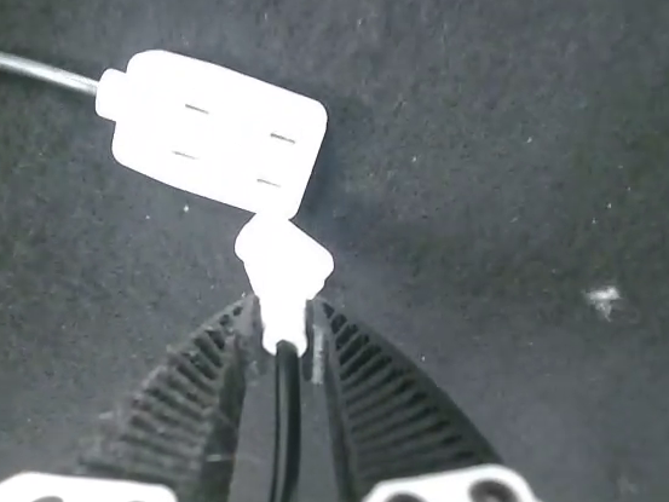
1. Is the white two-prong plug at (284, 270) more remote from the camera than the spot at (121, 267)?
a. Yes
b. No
b
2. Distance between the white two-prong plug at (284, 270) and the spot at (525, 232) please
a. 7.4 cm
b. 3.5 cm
a
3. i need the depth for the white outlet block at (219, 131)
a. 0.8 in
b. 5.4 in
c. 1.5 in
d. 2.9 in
b
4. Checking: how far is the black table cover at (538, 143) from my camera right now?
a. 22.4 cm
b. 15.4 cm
b
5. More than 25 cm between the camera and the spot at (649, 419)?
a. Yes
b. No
b
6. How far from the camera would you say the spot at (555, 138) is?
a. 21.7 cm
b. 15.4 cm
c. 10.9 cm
b
